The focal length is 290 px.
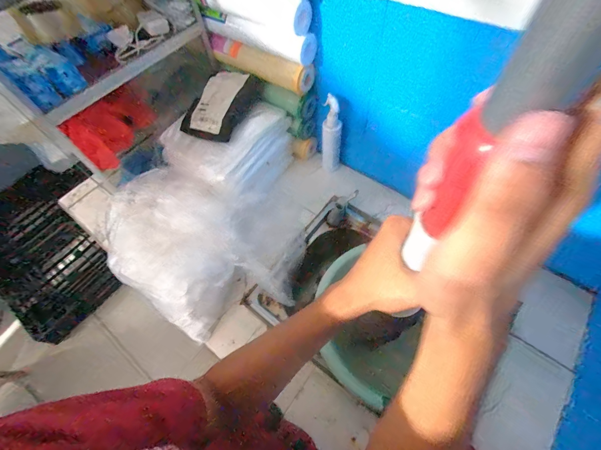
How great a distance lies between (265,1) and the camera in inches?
25.71

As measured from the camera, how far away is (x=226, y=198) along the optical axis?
654mm

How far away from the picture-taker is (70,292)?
1585 mm

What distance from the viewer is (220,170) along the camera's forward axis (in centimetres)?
67.3

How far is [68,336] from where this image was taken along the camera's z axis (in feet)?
5.041

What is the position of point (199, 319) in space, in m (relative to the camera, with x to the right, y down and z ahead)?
(-0.208, 0.195, 0.589)

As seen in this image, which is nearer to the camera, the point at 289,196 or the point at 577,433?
the point at 577,433

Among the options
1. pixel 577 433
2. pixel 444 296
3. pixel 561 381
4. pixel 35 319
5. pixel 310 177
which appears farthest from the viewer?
pixel 35 319

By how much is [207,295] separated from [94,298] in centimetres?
143.2

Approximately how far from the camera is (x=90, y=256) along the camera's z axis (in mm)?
1636

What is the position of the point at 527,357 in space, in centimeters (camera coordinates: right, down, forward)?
(49.7, 28.9, 62.3)

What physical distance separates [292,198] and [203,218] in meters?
0.276

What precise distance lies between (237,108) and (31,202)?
166.2 centimetres

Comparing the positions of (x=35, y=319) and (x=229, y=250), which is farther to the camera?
(x=35, y=319)

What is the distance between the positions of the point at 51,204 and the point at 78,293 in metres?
0.561

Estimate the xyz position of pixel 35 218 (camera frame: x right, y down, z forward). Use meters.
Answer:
(-1.554, -0.036, 1.675)

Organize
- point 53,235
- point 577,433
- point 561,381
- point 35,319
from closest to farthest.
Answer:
point 577,433 → point 561,381 → point 35,319 → point 53,235

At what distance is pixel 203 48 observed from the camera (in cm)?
74.8

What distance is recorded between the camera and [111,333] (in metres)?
1.583

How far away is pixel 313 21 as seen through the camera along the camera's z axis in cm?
58.6

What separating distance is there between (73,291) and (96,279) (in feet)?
0.420

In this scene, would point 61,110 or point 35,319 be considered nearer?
point 61,110

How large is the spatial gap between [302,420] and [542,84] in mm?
816
